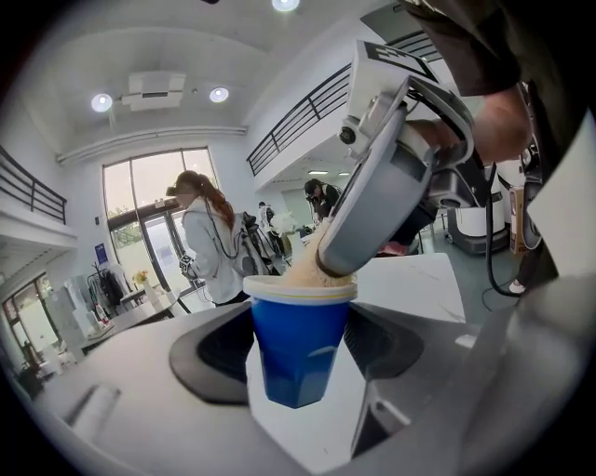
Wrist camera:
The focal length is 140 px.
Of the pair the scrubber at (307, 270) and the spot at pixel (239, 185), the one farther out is the spot at pixel (239, 185).
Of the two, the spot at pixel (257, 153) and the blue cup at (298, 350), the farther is the spot at pixel (257, 153).
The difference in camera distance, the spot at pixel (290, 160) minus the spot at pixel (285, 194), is -7.7 feet.
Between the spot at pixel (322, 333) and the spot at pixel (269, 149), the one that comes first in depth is the spot at pixel (322, 333).
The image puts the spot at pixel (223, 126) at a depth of 12.2 feet.
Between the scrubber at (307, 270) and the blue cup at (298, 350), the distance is 0.2 feet.
